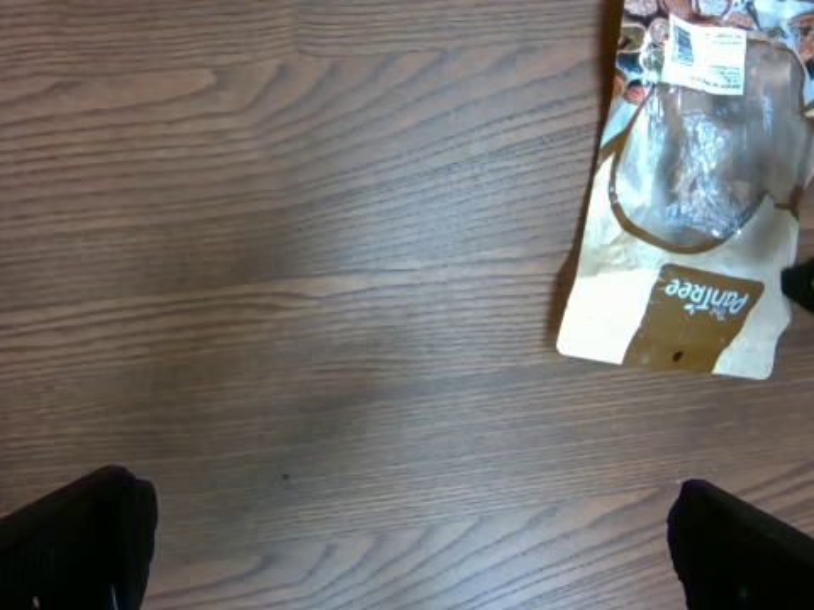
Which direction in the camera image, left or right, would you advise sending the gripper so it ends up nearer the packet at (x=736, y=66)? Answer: right
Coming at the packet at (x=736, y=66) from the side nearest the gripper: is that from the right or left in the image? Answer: left
